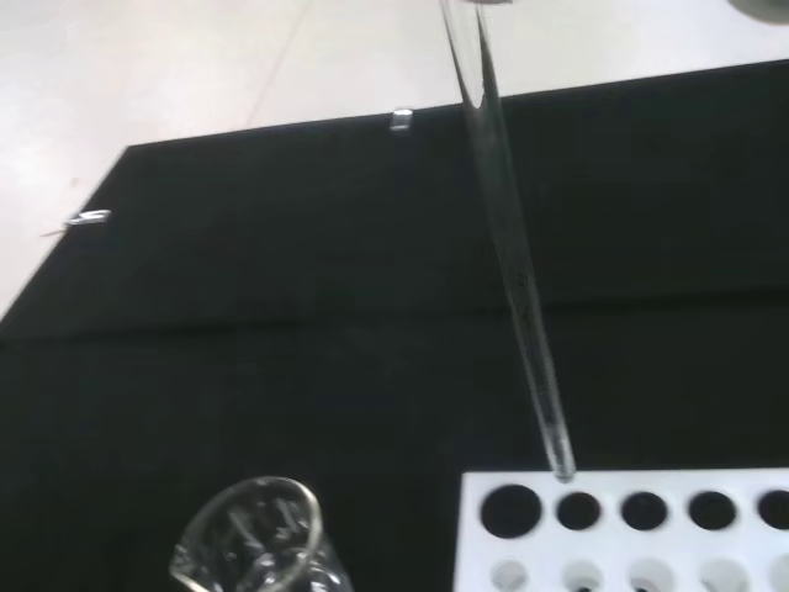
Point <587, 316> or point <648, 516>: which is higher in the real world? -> Point <648, 516>
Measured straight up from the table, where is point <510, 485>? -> 82 millimeters
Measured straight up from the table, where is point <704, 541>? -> 83 millimeters
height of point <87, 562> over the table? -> 0 millimeters
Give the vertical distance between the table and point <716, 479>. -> 83 millimeters
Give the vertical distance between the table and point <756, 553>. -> 82 millimeters
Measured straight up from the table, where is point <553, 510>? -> 84 millimeters
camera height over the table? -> 398 millimeters
